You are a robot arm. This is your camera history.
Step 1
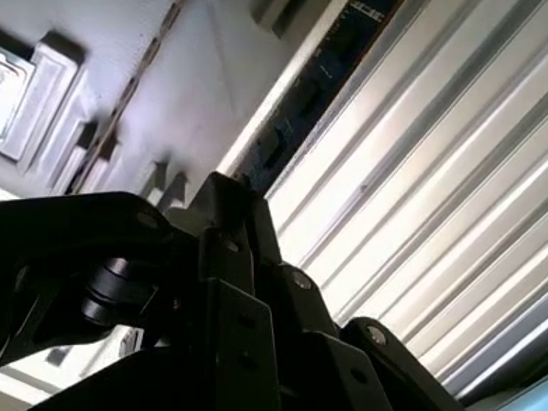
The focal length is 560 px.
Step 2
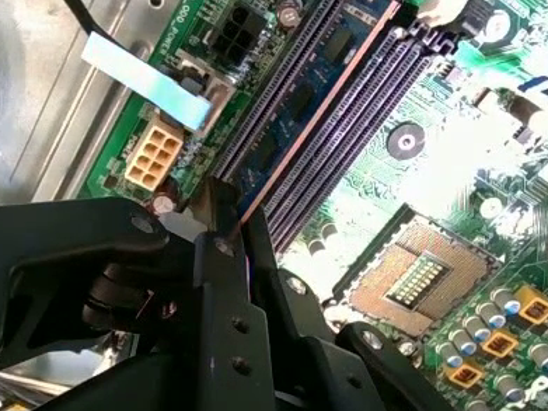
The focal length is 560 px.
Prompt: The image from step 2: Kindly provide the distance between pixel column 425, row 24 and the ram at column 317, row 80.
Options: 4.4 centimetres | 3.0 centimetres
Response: 3.0 centimetres

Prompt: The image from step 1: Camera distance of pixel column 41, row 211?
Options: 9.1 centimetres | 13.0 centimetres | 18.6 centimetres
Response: 9.1 centimetres

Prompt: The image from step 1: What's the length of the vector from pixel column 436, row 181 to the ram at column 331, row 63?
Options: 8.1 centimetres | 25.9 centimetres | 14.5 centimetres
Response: 14.5 centimetres

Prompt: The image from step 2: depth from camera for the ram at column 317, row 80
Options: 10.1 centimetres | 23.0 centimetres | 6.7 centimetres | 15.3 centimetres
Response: 15.3 centimetres

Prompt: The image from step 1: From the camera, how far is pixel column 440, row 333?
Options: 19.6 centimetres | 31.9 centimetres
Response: 31.9 centimetres

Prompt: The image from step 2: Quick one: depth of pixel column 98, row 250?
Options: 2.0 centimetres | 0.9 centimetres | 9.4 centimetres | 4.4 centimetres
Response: 9.4 centimetres

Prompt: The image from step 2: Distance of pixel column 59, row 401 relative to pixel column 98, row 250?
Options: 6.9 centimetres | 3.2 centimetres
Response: 3.2 centimetres

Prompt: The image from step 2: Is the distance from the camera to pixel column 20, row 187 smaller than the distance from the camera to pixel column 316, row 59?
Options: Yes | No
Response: No

